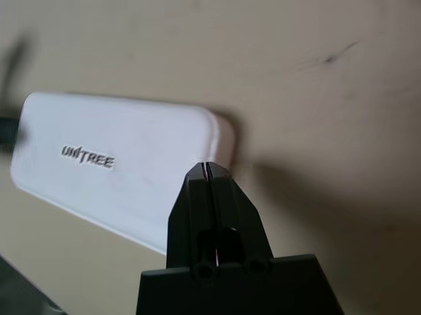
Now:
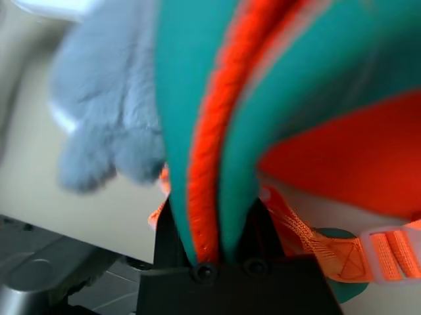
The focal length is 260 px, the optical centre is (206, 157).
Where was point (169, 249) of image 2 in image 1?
on the gripper
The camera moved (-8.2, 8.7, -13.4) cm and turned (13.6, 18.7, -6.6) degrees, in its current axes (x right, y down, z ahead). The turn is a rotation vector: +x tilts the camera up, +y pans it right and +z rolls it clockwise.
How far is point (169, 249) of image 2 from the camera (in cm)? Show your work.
Match in image 1: it moves with the camera, so can't triangulate
Depth ≈ 8.3 cm
